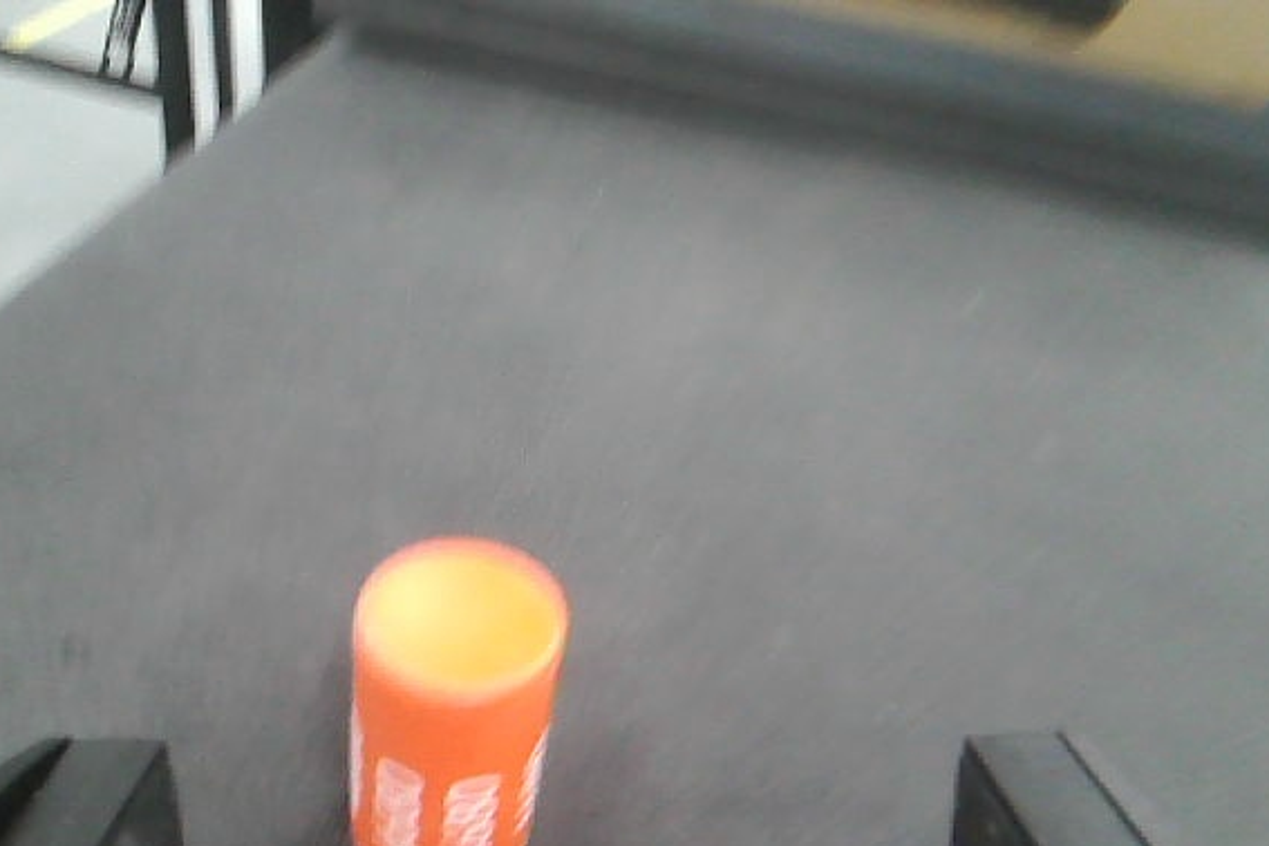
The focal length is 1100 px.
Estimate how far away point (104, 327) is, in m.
0.437
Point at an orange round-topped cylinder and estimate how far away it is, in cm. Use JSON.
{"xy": [462, 616], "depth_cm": 24.0}
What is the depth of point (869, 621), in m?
0.370
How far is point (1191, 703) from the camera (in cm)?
36.3
